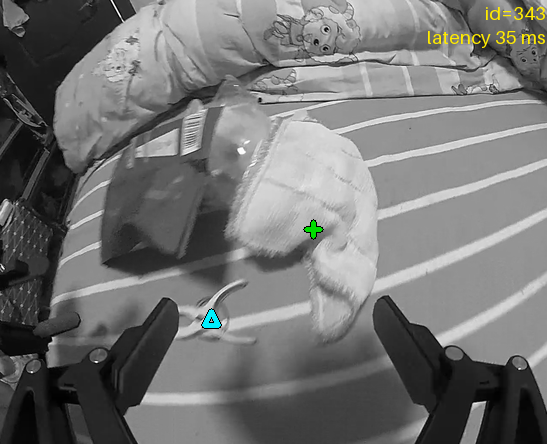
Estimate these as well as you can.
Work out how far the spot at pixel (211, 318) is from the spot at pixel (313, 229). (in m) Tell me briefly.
Straight line: 0.121 m.
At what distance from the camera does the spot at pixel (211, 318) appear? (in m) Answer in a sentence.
It's 0.220 m away.
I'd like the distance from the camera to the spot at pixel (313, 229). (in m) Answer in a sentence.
It's about 0.200 m away.
